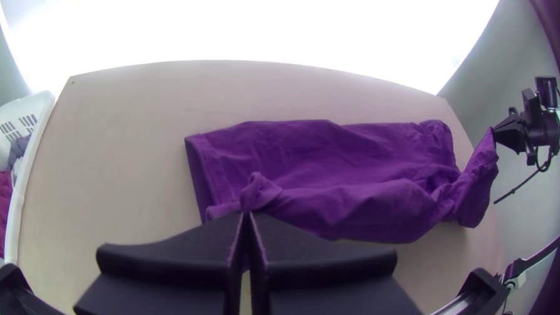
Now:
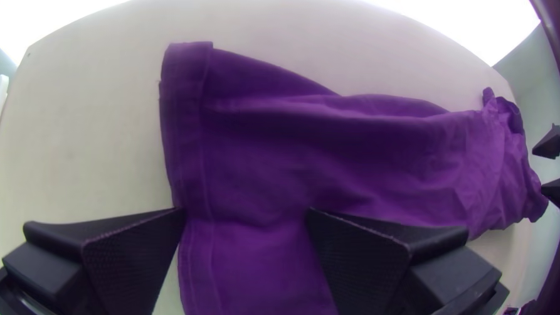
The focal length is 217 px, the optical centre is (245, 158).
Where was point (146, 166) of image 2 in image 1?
[173, 147]
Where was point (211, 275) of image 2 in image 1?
[207, 185]
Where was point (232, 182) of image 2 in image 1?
[217, 147]
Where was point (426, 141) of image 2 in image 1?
[317, 132]
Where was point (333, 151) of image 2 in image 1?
[261, 136]
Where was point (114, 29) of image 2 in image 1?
[147, 80]
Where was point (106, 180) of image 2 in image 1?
[149, 154]
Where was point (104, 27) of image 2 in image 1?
[140, 78]
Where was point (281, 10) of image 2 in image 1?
[242, 76]
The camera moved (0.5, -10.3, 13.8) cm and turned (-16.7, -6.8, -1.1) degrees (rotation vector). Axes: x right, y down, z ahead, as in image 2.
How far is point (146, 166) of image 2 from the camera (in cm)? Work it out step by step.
Same point in image 1: (173, 147)
Lens distortion: too large to triangulate
Depth ≈ 13.5 cm
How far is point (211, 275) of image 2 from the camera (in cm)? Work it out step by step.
Same point in image 1: (207, 185)
Lens distortion: too large to triangulate
Depth ≈ 10.1 cm
